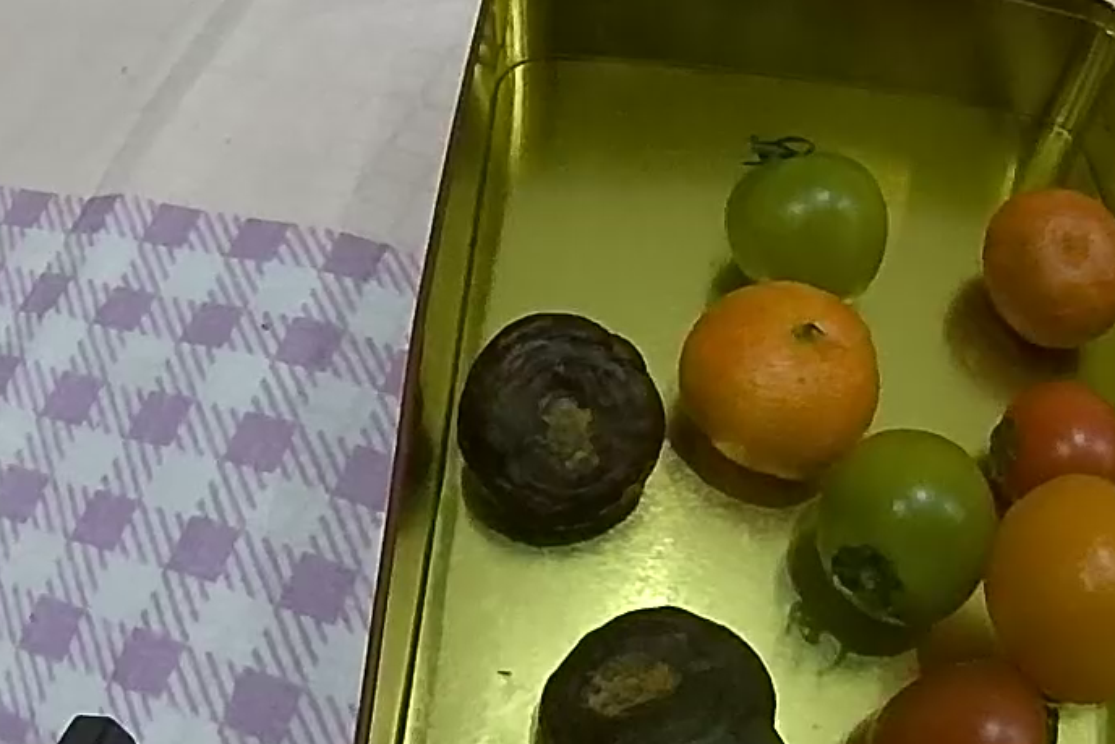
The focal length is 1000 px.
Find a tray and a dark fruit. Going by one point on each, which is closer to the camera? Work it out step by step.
Tray: at (634, 55), depth ≈ 25.3 cm
Dark fruit: at (561, 414), depth ≈ 18.3 cm
Comparison: 18.3 < 25.3
Closer: dark fruit
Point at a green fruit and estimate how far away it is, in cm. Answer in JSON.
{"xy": [903, 522], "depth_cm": 15.9}
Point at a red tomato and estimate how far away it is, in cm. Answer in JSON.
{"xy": [1057, 428], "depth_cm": 17.0}
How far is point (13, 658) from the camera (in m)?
0.20
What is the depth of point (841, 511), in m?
0.17
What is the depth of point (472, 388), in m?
0.19
